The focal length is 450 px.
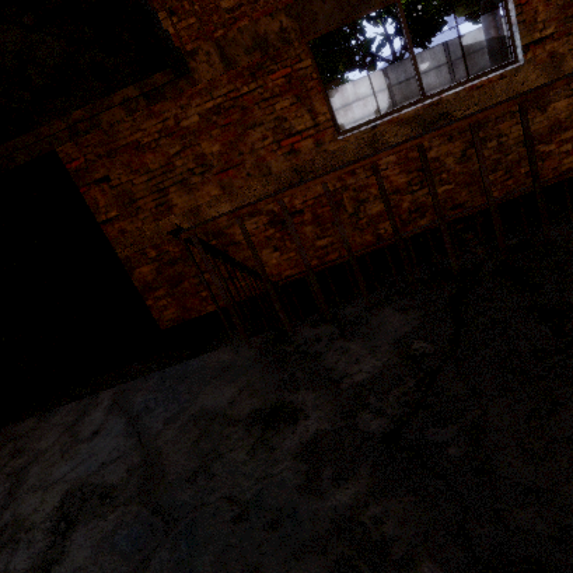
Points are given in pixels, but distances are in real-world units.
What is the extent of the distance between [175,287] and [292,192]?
515 cm

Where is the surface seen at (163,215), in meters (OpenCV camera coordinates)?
(-1.84, -1.08, 6.49)

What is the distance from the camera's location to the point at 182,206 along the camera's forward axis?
21.2 ft

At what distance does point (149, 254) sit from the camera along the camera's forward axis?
6763 mm

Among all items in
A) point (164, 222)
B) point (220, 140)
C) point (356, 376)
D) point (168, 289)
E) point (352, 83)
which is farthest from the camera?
point (352, 83)

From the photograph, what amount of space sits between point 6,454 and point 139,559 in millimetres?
1476

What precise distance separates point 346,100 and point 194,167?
56.0 ft

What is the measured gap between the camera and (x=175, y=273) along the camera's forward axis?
273 inches

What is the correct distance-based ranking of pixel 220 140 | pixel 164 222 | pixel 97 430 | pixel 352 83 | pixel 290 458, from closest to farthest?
1. pixel 290 458
2. pixel 97 430
3. pixel 220 140
4. pixel 164 222
5. pixel 352 83

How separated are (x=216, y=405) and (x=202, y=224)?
938mm

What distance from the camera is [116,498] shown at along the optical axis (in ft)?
6.83

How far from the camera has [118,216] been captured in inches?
254

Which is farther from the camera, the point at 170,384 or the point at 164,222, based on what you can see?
the point at 164,222

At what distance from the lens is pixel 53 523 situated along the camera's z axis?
2096 mm

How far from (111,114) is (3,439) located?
3.08 m

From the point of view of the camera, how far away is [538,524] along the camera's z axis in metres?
1.38

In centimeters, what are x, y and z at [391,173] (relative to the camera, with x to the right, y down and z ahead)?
(150, -166, 641)

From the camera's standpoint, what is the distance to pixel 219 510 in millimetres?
1823

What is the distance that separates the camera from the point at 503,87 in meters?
5.96

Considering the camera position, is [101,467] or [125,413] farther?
[125,413]

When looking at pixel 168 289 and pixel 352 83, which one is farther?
pixel 352 83

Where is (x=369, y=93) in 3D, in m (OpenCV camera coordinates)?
(3.92, -9.34, 20.92)

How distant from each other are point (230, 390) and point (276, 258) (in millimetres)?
4597
